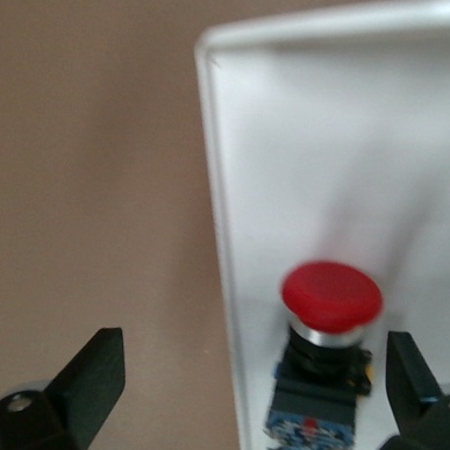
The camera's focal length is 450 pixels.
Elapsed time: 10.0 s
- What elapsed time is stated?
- The stated elapsed time is 10.0 s.
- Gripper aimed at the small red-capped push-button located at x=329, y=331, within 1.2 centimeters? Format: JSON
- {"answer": false}
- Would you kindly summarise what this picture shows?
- The picture shows two dark gripper fingers near a push-button with a red mushroom-shaped cap, which lies in a white tray on a brown surface.
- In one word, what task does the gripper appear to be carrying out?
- Grasping
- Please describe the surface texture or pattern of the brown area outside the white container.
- The brown surface is largely plain and smooth, with no bold pattern.
